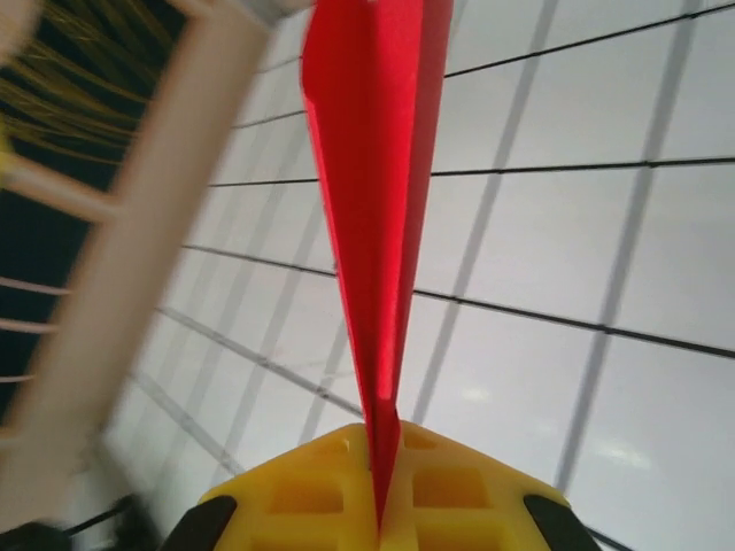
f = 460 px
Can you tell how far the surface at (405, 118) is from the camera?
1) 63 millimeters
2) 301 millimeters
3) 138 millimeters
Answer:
1) 63 millimeters
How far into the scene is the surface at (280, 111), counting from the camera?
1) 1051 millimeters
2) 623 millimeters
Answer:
2) 623 millimeters
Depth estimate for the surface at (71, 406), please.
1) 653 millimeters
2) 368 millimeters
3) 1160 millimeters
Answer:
1) 653 millimeters
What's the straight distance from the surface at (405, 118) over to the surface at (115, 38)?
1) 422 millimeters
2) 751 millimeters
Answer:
2) 751 millimeters
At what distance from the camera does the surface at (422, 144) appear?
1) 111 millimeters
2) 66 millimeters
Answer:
2) 66 millimeters
